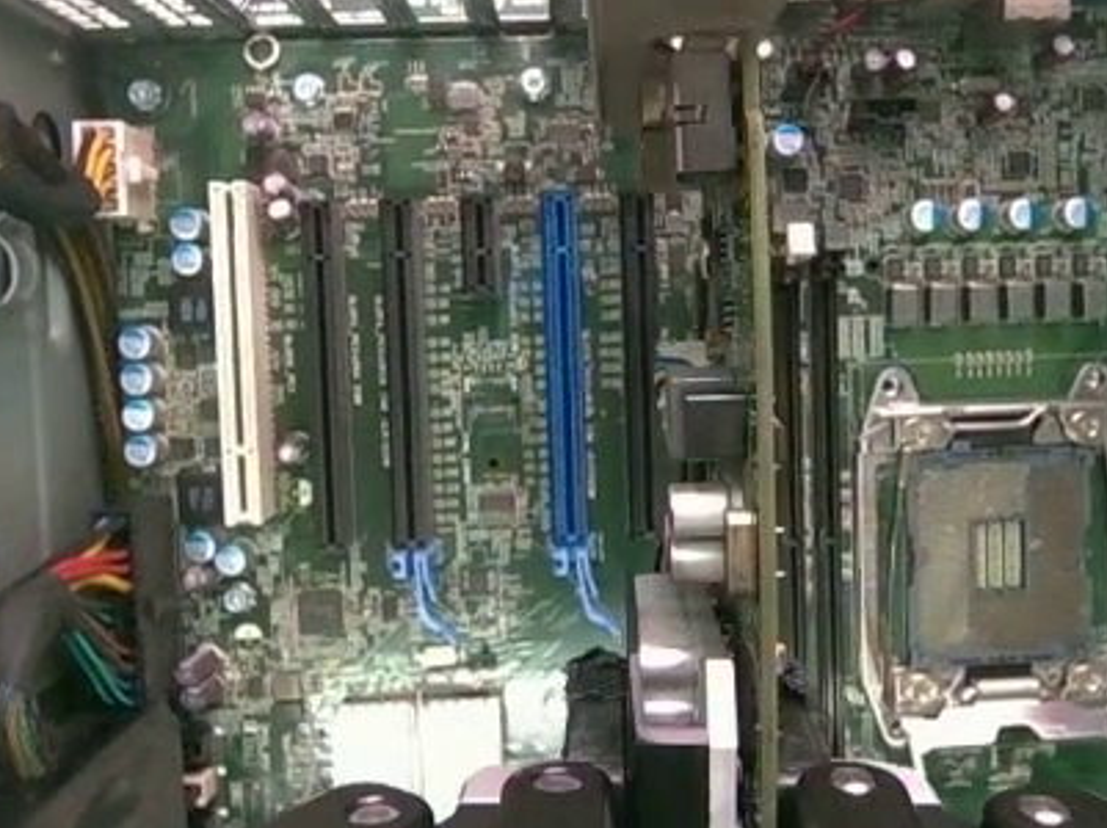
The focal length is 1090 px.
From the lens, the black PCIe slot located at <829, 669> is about 29.2cm away.
